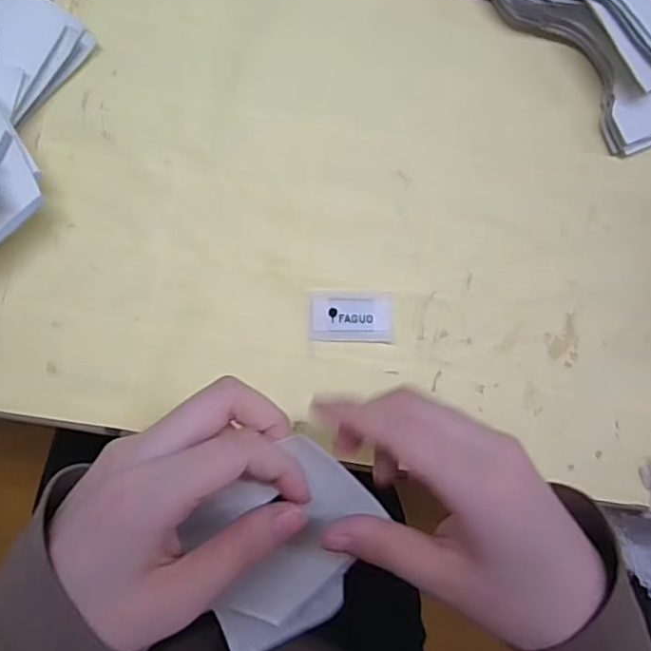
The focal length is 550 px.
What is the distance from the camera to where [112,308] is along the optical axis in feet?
1.073

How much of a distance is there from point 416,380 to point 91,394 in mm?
193

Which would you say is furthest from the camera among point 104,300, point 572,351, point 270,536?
point 572,351

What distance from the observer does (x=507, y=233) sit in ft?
1.167

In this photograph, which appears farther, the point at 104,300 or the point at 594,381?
the point at 594,381

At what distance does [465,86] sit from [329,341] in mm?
192

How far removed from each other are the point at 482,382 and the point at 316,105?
207 millimetres

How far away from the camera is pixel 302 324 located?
1.126ft

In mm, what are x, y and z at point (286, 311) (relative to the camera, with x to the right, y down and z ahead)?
(-24, -11, 342)

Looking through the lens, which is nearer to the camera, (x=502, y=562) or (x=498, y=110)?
(x=502, y=562)

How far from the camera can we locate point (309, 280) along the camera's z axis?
1.133 ft

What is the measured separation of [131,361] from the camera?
1.077 feet

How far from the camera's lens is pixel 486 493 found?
23.2 cm

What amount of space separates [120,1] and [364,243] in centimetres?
22.2

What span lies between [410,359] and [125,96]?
0.242m

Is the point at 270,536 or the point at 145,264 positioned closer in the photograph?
the point at 270,536

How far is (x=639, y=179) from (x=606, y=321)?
0.101 m

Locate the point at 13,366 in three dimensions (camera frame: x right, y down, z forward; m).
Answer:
(-0.178, 0.021, 0.321)

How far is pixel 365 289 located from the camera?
1.140ft

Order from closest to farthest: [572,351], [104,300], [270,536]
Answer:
[270,536]
[104,300]
[572,351]

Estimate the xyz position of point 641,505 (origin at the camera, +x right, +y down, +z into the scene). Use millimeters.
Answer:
(198, 109, 368)

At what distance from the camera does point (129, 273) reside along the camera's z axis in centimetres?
32.9

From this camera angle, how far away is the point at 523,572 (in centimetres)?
23.5
